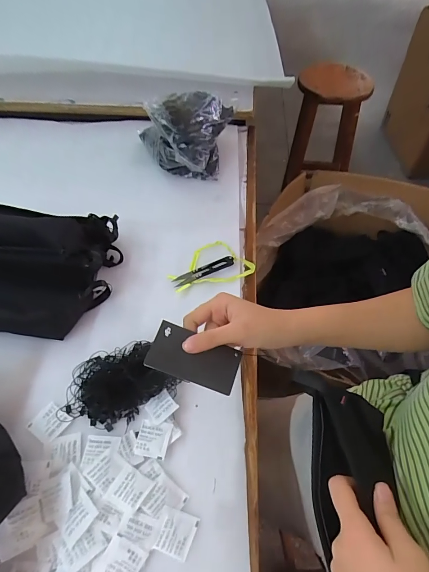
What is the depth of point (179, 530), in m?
0.34
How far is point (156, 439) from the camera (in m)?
0.39
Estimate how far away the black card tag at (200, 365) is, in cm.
33.5
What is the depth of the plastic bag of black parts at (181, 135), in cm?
63.5
